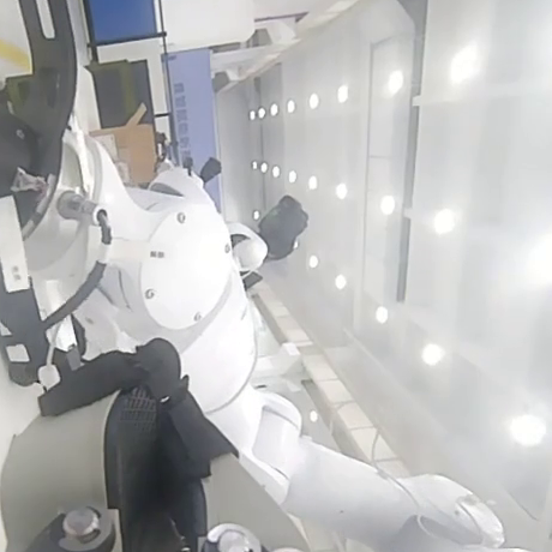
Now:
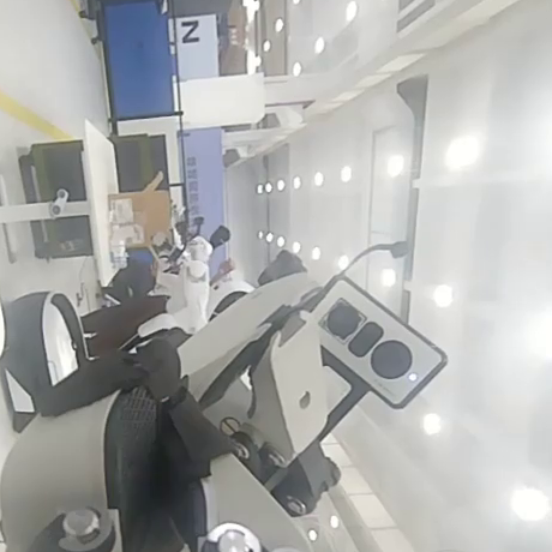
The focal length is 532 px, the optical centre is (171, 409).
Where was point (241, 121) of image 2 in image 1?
[230, 40]
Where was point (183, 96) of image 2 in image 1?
[165, 14]
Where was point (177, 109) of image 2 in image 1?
[159, 30]
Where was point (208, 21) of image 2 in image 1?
out of view
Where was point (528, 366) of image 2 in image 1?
[528, 291]
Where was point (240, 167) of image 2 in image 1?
[230, 92]
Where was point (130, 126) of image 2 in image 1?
[110, 52]
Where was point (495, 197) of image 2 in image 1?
[497, 112]
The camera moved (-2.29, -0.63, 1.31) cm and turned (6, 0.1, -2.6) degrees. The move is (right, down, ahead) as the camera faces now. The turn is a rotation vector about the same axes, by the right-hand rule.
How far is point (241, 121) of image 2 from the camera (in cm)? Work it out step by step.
Same point in image 1: (230, 40)
Lens distortion: small
Without the rotation = (230, 40) rotated by (-6, -0.1, 2.6) degrees = (240, 120)
Parallax in x = 240 - 241 = -1 px, too small to triangulate
Depth by eye: about 660.4 cm
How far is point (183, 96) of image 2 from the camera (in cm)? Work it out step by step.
Same point in image 1: (165, 14)
Lens distortion: small
Without the rotation = (165, 14) rotated by (-6, -0.1, 2.6) degrees = (180, 95)
Parallax in x = 180 - 183 = -3 px, too small to triangulate
Depth by eye: about 634.0 cm
